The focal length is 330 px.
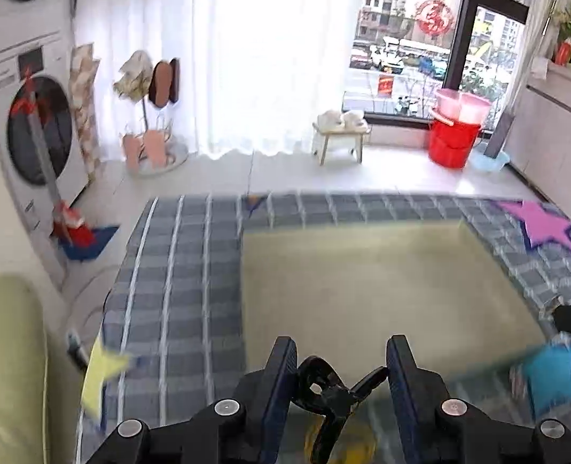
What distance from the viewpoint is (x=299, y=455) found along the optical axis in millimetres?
207

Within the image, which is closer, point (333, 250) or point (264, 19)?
point (333, 250)

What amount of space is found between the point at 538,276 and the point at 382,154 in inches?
67.43

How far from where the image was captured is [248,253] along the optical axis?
0.377 m

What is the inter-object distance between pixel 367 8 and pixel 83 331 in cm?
204.7

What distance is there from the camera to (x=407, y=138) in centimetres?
202.1

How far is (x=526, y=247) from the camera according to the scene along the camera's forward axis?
402 millimetres

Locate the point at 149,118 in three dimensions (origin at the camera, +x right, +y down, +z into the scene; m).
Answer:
(-0.811, -0.661, 1.742)

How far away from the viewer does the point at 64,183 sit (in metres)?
1.380

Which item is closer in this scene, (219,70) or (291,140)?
(219,70)

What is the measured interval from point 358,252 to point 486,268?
16.2 cm

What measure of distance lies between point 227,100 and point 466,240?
5.379 feet

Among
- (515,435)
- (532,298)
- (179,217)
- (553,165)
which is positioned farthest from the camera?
(553,165)

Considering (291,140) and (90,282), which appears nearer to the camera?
(90,282)

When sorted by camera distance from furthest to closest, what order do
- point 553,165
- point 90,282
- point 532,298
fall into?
1. point 553,165
2. point 90,282
3. point 532,298

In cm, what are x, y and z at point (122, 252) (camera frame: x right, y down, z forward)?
(-67.4, 6.7, 123.4)

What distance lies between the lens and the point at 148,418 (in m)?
0.228

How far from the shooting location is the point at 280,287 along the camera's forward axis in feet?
1.120

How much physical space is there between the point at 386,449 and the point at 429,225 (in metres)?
0.282

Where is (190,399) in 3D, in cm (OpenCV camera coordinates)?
(-8.5, 13.7, 24.4)

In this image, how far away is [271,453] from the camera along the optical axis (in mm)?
67

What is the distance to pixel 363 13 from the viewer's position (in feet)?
5.126

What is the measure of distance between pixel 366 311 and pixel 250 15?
5.518 ft
